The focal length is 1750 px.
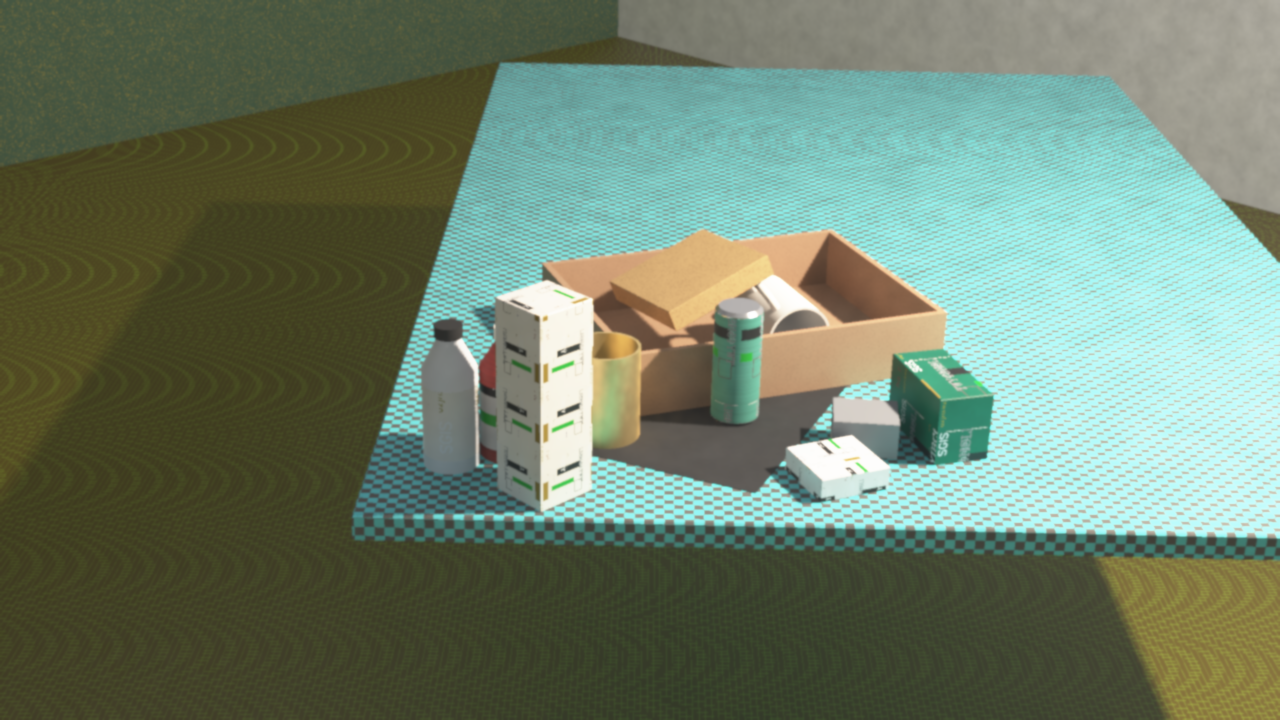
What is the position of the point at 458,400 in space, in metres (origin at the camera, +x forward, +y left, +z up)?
(1.784, 0.185, -0.041)

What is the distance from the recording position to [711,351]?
6.399 feet

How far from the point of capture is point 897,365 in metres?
1.924

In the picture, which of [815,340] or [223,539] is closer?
[815,340]

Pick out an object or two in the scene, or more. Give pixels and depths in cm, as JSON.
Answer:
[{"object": "box", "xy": [544, 394], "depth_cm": 169.8}]

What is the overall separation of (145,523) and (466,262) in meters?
1.006

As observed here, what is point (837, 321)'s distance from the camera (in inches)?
86.71

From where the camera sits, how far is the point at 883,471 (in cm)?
179.3

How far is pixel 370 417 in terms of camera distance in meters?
3.445

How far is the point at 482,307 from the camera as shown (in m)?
2.232

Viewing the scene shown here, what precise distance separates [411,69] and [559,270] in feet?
12.171

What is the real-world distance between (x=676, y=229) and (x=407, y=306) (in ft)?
5.147

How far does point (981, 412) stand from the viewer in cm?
184.5

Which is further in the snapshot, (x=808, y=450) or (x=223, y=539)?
(x=223, y=539)

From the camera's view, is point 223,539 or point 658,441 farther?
point 223,539

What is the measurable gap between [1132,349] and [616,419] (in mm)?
696

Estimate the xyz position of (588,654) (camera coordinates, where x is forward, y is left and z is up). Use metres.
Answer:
(2.704, 0.079, -0.455)

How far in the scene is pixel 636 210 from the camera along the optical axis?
8.481 ft
